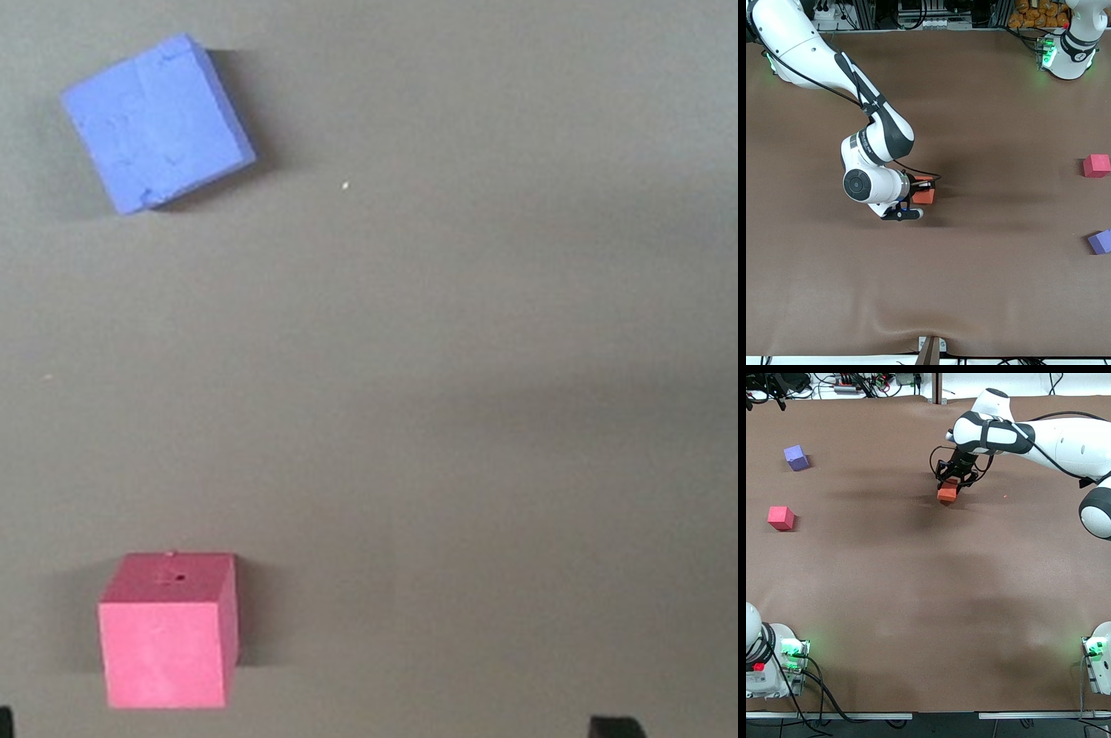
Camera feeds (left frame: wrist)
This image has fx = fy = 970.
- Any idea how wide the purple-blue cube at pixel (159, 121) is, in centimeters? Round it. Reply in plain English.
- The span of the purple-blue cube at pixel (159, 121) from edge to edge is 7 cm.
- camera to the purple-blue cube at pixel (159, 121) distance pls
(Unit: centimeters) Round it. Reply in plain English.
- The purple-blue cube at pixel (159, 121) appears at a camera distance of 42 cm.
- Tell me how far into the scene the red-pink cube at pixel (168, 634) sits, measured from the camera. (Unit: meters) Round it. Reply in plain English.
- Looking through the camera, the red-pink cube at pixel (168, 634) is about 0.48 m away.
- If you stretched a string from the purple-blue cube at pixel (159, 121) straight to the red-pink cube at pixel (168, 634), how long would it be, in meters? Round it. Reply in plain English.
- Measured in 3D, the distance from the purple-blue cube at pixel (159, 121) to the red-pink cube at pixel (168, 634) is 0.24 m.
